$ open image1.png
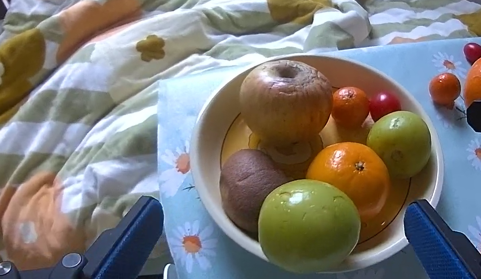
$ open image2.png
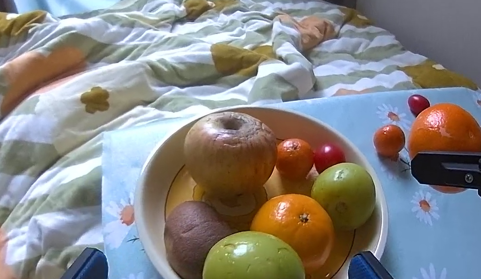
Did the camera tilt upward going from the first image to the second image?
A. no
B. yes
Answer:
B.
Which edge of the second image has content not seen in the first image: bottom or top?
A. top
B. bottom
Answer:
A.
